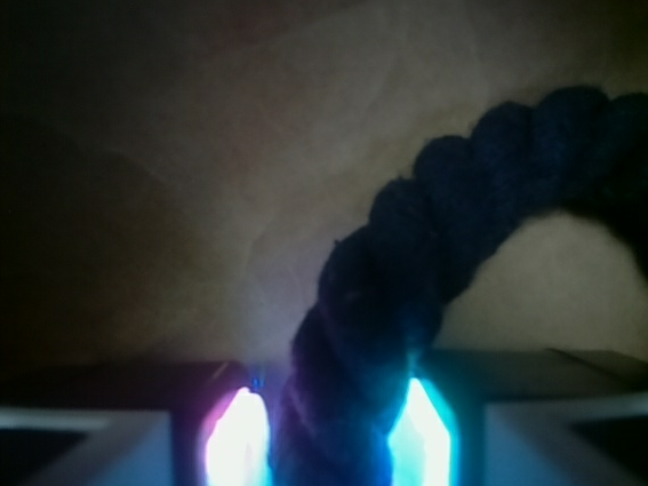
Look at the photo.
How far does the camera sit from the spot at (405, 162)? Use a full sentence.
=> The image puts the spot at (405, 162) at a depth of 0.063 m.
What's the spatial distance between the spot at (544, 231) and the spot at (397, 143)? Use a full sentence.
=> distance from the spot at (544, 231) to the spot at (397, 143) is roughly 0.028 m
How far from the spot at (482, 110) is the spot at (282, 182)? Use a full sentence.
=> The real-world distance between the spot at (282, 182) and the spot at (482, 110) is approximately 0.035 m.
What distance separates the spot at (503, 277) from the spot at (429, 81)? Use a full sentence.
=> The vector from the spot at (503, 277) to the spot at (429, 81) has a length of 0.034 m.
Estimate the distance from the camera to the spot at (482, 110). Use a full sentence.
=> Measured from the camera, the spot at (482, 110) is 0.063 m away.
